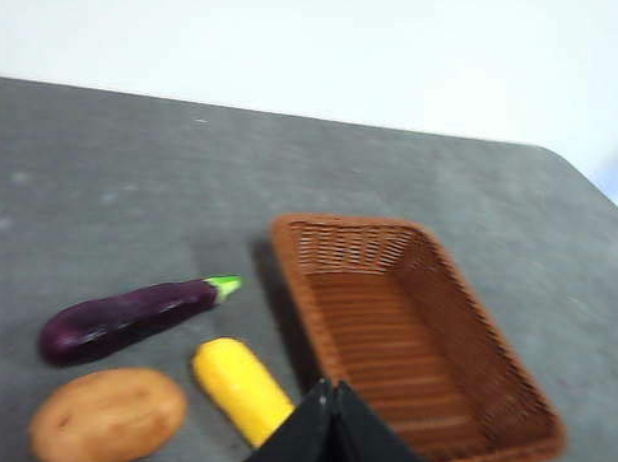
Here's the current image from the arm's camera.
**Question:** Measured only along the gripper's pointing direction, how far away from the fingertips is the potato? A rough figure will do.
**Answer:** about 7 inches

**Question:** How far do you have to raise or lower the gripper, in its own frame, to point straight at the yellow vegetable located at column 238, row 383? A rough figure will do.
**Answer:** down: 6 inches

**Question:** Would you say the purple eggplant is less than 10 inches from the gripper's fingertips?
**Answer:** nope

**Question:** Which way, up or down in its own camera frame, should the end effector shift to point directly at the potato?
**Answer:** down

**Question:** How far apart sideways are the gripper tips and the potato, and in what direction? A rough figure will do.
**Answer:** left: 5 inches

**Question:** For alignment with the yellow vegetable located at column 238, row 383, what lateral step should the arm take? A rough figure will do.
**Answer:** left: 3 inches

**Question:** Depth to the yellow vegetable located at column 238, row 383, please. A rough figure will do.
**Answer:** about 17 inches

